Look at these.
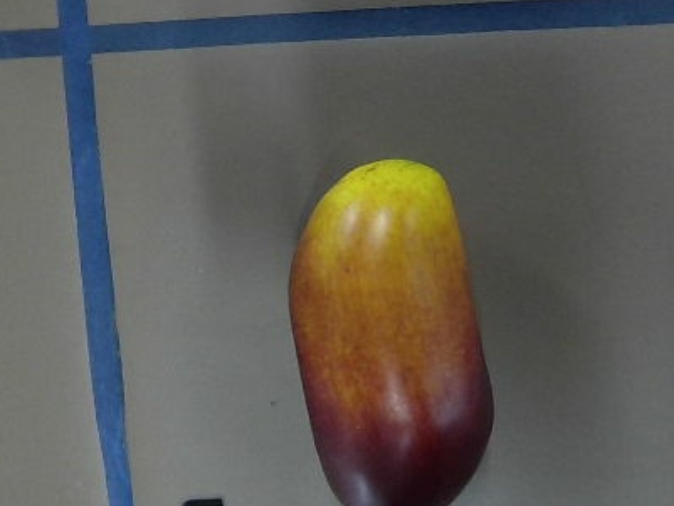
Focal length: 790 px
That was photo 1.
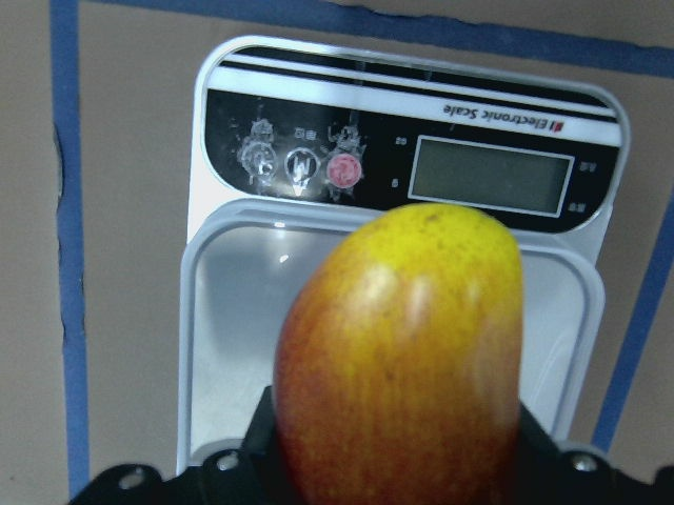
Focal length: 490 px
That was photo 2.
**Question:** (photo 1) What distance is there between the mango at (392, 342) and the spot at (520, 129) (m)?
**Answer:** It's about 0.098m.

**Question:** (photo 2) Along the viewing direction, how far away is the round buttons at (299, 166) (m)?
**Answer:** Estimated at 0.172m.

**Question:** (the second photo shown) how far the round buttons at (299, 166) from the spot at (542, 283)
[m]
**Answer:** roughly 0.094m

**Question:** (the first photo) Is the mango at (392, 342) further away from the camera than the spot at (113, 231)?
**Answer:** No

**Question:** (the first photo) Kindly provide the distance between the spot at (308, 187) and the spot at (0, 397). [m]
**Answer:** Somewhere around 0.152m.

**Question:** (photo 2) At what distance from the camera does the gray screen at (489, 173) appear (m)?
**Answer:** It's roughly 0.175m from the lens.

